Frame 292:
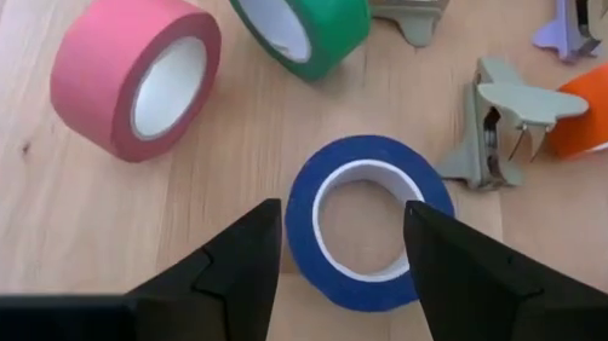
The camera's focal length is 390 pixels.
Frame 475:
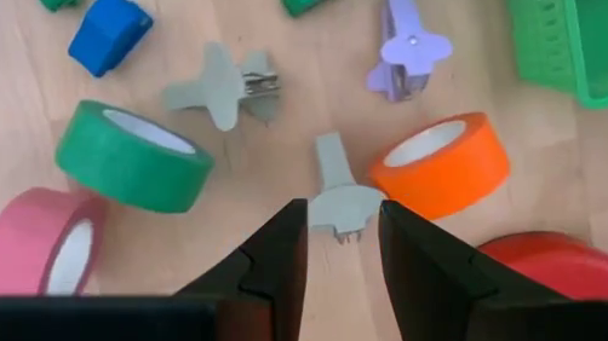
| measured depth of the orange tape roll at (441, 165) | 16 cm. |
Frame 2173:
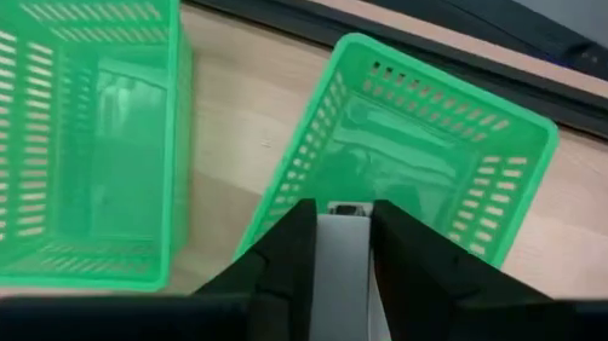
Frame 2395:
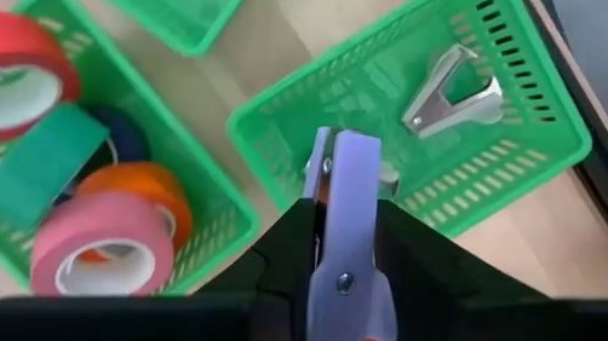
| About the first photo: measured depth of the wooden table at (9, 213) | 17 cm. |
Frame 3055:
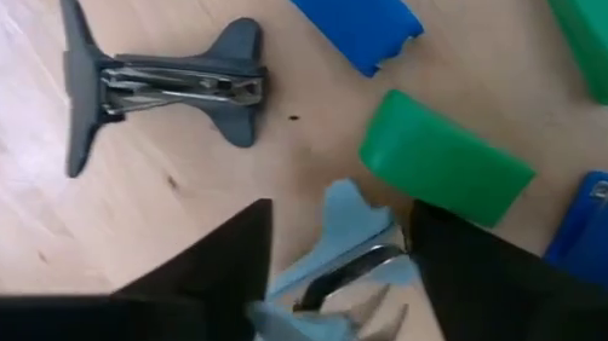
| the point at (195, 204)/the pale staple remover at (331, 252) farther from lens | The point at (195, 204). |
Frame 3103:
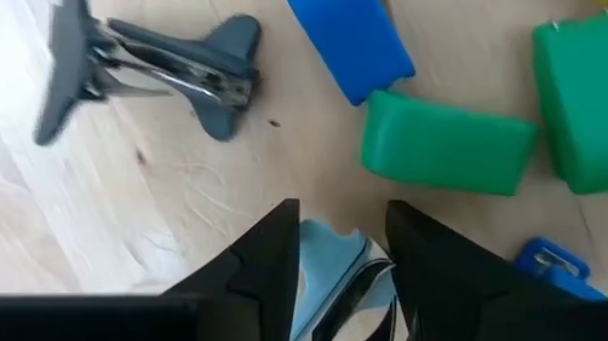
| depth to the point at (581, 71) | 8 cm. |
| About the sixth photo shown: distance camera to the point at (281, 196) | 12 cm. |
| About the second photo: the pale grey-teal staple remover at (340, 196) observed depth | 18 cm. |
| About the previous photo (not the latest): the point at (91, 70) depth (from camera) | 7 cm. |
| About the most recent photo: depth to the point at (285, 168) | 12 cm. |
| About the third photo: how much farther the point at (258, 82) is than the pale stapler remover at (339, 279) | 15 cm. |
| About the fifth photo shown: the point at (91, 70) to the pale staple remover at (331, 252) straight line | 7 cm. |
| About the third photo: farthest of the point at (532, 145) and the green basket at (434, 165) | The green basket at (434, 165). |
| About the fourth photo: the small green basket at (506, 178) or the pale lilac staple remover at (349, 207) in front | The pale lilac staple remover. |
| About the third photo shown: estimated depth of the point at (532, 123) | 19 cm. |
